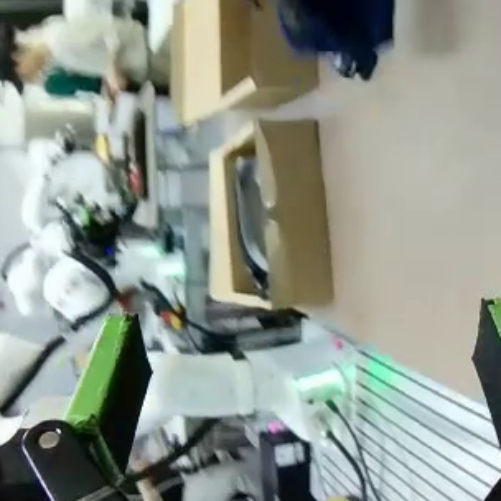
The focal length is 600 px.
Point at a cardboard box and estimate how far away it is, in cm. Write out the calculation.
Pixel: (285, 147)
Edge pixels: (271, 122), (271, 307)
Size in pixels = 307 - 122 = 185 px
True size ≈ 23.0 cm
Distance from the camera = focal length * true size / size in pixels = 600 * 23.0 / 185 = 74.6 cm
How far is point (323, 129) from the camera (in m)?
0.764
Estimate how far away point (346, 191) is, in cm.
70.7
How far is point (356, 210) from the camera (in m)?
0.683
